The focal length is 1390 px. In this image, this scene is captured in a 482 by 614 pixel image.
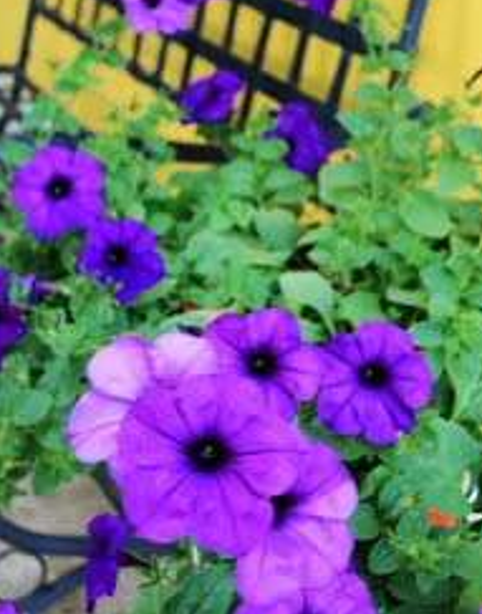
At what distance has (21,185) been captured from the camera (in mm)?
1528

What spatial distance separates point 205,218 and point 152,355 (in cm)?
76

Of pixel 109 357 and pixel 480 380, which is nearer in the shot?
pixel 109 357

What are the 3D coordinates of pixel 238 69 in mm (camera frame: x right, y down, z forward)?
(-3, -402, 2383)

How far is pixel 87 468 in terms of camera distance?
54.0 inches

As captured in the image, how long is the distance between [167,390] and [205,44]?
5.78 feet

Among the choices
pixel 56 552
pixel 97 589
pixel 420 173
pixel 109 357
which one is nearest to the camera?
pixel 109 357

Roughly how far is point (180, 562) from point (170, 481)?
0.28 m

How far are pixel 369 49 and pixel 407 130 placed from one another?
29 centimetres

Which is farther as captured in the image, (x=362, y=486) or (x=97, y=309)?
(x=97, y=309)

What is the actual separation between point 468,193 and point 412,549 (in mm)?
984

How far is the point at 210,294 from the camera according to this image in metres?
1.43

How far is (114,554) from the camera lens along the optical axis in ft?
3.53

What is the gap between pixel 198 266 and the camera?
1.48m

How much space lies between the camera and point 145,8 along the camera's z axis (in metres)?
1.94

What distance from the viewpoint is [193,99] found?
6.29 feet

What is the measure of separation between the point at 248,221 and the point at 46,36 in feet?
7.24

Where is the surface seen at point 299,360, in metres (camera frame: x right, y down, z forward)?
(0.04, 0.04, 0.95)

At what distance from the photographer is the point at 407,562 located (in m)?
1.07

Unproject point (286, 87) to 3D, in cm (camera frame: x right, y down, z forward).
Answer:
(7, -35, 221)

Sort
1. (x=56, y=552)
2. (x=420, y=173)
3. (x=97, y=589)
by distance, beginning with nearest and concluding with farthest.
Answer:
(x=97, y=589) → (x=420, y=173) → (x=56, y=552)

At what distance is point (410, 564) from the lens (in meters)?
1.07
